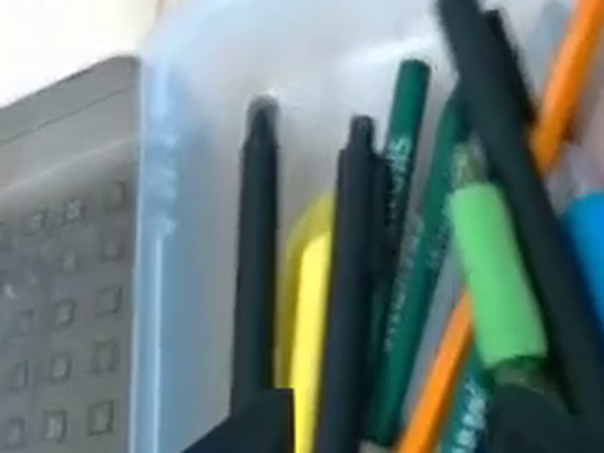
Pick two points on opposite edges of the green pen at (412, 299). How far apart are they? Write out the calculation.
Actual size: about 7.4 cm
Edge pixels: (381, 444), (458, 96)
Size in the image = sqrt((458 - 381)^2 + (444 - 96)^2) = 356 px
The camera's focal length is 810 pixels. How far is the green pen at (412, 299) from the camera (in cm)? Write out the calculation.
Distance = focal length * actual size / size in the image = 810 * 7.4 / 356 = 16.8 cm
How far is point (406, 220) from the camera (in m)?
0.177
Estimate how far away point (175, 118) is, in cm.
19.4
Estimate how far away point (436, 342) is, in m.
0.165
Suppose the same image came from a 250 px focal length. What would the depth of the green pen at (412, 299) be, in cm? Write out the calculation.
Distance = focal length * actual size / size in the image = 250 * 7.4 / 356 = 5.2 cm
